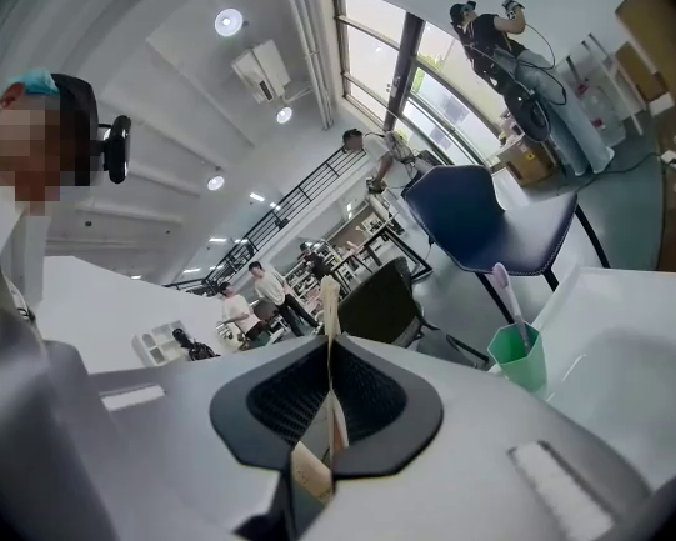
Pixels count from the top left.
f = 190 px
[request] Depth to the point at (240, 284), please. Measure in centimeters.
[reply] About 621.9 centimeters
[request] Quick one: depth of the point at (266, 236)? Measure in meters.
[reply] About 6.411 meters
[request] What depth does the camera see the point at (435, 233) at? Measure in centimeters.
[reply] About 69.2 centimeters
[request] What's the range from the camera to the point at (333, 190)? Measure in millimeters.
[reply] About 5355 millimeters
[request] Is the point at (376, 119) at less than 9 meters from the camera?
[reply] Yes
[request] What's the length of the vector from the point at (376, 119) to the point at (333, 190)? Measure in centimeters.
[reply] About 242.1 centimeters
